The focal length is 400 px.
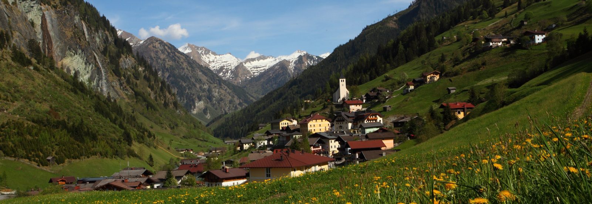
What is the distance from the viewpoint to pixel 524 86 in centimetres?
6969

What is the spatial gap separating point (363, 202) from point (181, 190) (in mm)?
24266

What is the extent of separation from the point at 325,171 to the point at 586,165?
21.4 m

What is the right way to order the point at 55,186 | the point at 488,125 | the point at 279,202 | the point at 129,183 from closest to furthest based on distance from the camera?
the point at 279,202
the point at 488,125
the point at 55,186
the point at 129,183

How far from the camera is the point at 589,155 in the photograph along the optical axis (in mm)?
3881

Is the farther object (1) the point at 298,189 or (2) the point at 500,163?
(1) the point at 298,189

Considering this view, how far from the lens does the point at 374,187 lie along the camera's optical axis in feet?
29.1

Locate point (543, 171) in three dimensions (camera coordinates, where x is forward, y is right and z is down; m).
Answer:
(4.85, 3.01, 0.84)

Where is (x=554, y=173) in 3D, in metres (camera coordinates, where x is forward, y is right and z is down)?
(3.84, 2.49, 0.69)

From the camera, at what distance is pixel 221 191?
71.5 ft

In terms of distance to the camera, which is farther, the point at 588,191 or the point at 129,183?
the point at 129,183

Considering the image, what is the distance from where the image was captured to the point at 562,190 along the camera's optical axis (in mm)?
3658

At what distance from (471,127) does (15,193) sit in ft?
249

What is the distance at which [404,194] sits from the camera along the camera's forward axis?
265 inches

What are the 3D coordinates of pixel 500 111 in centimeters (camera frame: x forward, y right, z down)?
(3891, 1995, 88)

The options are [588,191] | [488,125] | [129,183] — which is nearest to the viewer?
[588,191]

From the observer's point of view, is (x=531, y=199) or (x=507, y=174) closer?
(x=531, y=199)

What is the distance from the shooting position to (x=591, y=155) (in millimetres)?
3914

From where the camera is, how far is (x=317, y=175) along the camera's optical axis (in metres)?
23.4

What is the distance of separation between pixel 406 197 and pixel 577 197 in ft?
9.48

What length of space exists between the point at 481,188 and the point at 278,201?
909 centimetres

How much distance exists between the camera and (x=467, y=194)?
4672 millimetres

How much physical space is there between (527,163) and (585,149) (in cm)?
145
